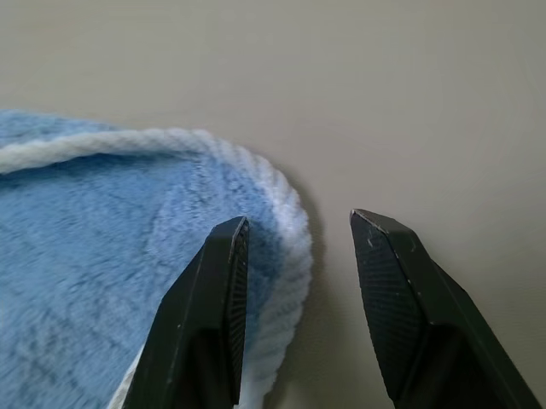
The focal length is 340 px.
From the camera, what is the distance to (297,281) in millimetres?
102

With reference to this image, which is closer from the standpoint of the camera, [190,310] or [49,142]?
[190,310]

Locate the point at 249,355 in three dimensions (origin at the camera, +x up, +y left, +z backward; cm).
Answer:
(-4.2, 0.6, -9.3)

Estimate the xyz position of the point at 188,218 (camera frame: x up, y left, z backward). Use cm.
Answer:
(-0.4, 2.6, -10.3)

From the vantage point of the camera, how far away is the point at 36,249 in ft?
0.32

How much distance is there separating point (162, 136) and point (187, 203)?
0.078 feet

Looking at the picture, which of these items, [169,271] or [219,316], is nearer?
[219,316]

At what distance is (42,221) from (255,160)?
0.07m

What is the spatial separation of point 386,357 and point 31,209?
10.9 centimetres

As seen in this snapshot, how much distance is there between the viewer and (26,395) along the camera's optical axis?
84mm

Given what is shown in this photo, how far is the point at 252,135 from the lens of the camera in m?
0.12

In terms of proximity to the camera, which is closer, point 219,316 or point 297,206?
point 219,316

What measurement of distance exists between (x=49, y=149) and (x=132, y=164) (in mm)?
26

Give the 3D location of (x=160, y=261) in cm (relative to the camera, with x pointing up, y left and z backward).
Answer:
(-1.7, 3.3, -9.9)

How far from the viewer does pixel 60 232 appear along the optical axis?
10.0cm

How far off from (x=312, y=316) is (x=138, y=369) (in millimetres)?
52

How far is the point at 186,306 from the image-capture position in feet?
0.21

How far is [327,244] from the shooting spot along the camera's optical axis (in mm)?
104

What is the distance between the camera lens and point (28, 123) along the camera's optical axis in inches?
4.51

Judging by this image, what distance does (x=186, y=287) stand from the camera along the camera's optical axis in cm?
6.7

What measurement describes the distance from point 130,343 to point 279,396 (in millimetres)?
43
